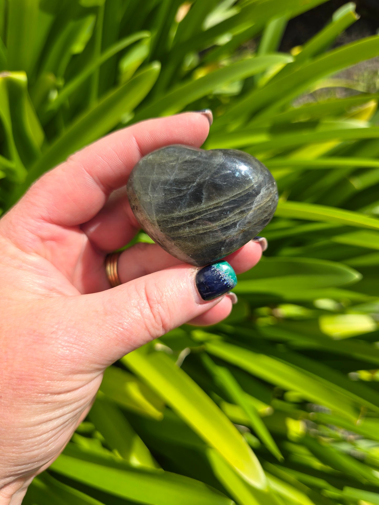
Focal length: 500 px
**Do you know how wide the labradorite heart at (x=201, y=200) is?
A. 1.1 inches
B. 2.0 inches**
B. 2.0 inches

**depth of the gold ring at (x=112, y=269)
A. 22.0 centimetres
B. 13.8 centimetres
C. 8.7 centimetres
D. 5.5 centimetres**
A. 22.0 centimetres

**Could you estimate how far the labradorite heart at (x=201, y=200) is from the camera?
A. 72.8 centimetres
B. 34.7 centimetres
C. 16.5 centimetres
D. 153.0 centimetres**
C. 16.5 centimetres

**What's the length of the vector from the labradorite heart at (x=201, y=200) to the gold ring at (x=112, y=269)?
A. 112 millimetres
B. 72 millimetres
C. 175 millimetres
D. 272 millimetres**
B. 72 millimetres

